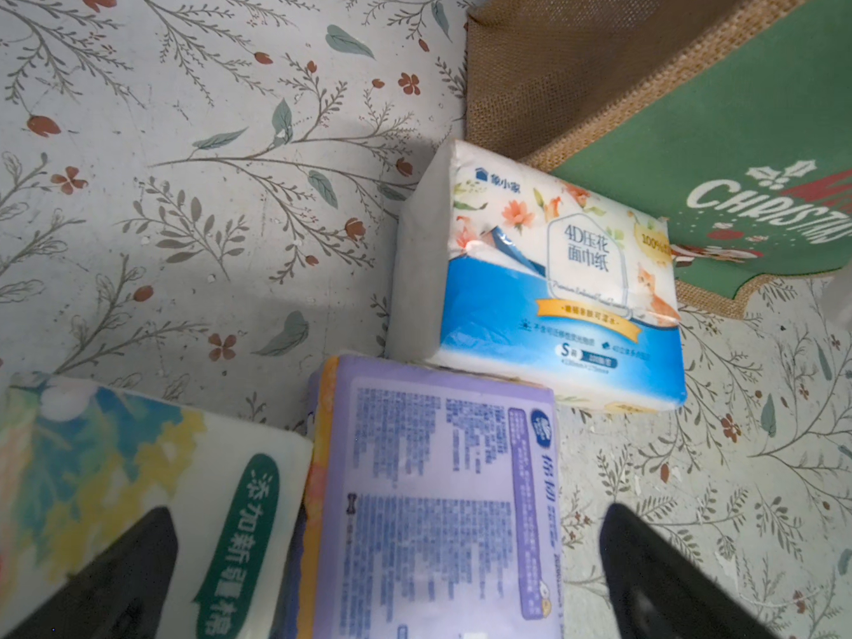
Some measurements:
Input: For a grab at the centre of this view, which way should the robot correct to get the white-blue-orange pack at (556, 287), left or right?
Output: right
Input: If the camera focused exactly on the cartoon-printed white pack at (74, 500), would the white-blue-orange pack at (556, 287) be blurred because it lies behind the focus or in front of the focus?
Output: behind the focus
Input: Seen from the camera, is the motion left or right when the hand shifts sideways from where the cartoon-printed white pack at (74, 500) is to where the lavender pack at (437, 500) is?
Output: right
Input: If the cartoon-printed white pack at (74, 500) were slid left in the camera's view with the gripper held still, would the two get closer?
Output: no
Input: If someone looks at this photo as it is, which side, left or right, should they search for the white-blue-orange pack at (556, 287)?
Output: right
Input: Viewing this photo on a small screen that starts at the top and scrolls down, which of the lavender pack at (437, 500) or the white-blue-orange pack at (556, 287) comes into view first?
Output: the white-blue-orange pack
